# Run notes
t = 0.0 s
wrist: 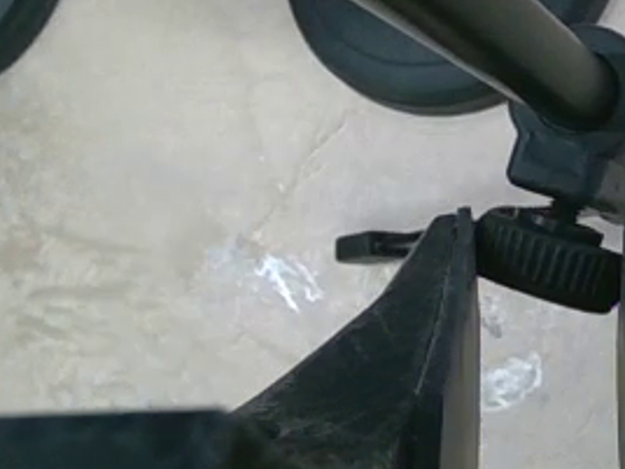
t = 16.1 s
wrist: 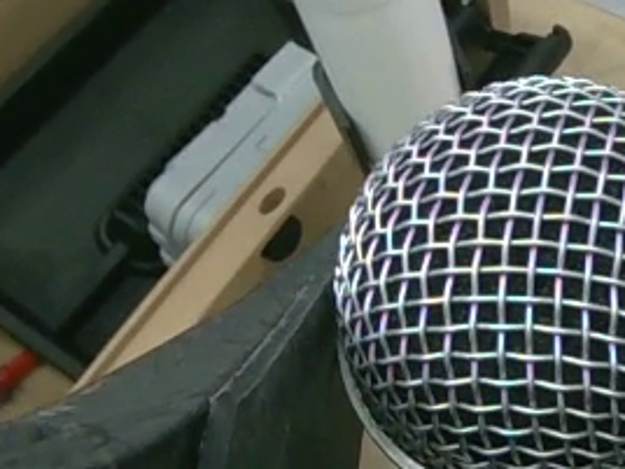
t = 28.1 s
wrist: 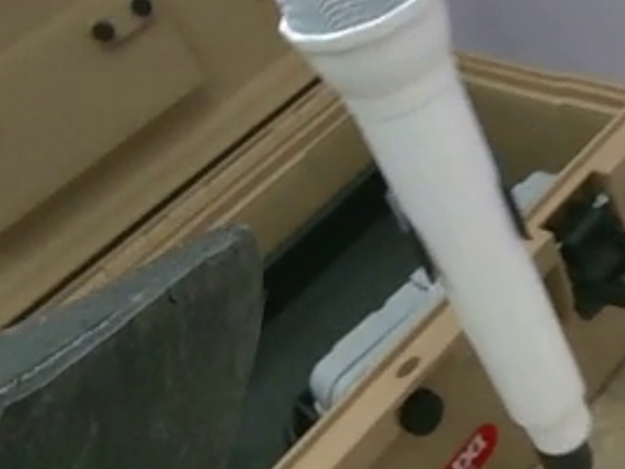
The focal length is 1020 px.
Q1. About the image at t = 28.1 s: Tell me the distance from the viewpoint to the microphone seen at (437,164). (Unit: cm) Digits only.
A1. 31.6

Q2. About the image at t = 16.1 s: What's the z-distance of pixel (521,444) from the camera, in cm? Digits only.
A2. 10.3

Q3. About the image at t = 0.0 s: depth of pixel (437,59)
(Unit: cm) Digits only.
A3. 29.4

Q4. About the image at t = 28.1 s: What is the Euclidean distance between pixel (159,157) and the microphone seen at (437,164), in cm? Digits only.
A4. 41.2

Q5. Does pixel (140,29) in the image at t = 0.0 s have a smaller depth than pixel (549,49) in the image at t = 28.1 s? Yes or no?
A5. yes

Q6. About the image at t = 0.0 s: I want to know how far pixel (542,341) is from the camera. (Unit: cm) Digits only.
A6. 28.6

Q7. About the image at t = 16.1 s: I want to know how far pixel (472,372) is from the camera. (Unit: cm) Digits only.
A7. 10.3

